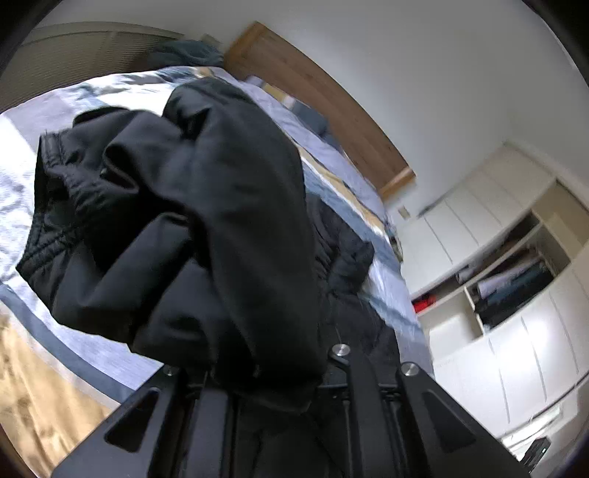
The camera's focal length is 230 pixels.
how far is the point at (x=373, y=183) from the point at (x=223, y=68) in real life
[centimetres] 152.9cm
How far into the scene is the point at (x=223, y=68), counting from the camera, in centimetres? 116.7cm
Say the depth of the point at (x=149, y=175). [centimetres] 5.6cm
